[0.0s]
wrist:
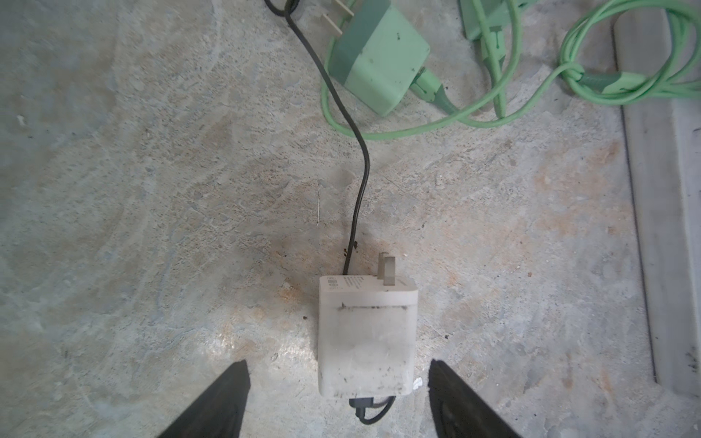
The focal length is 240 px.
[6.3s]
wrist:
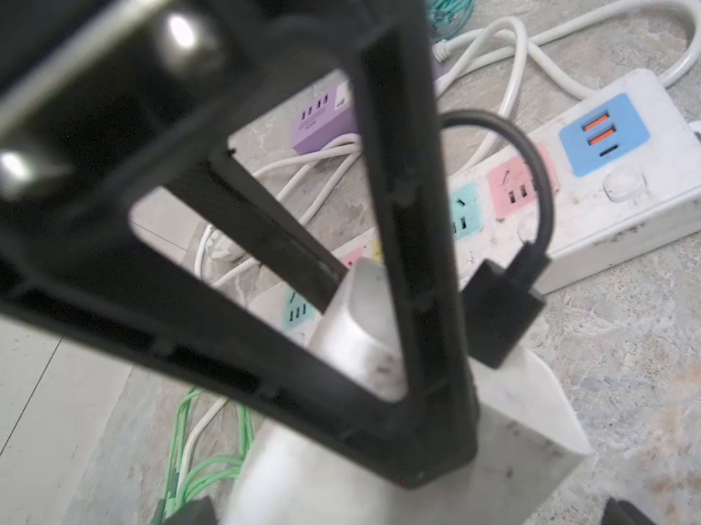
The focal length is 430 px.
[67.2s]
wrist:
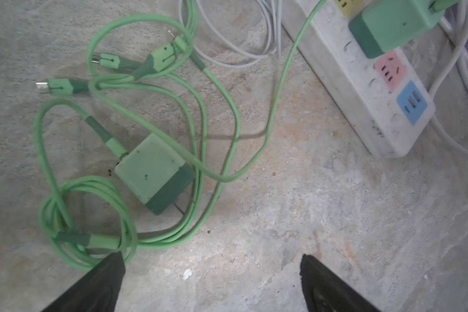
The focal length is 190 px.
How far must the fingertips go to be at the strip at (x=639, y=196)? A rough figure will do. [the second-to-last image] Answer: Around 16 cm
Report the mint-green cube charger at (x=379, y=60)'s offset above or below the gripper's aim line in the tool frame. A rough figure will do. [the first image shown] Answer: 11 cm up
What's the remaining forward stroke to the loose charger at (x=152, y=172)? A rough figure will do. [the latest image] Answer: Around 5 cm
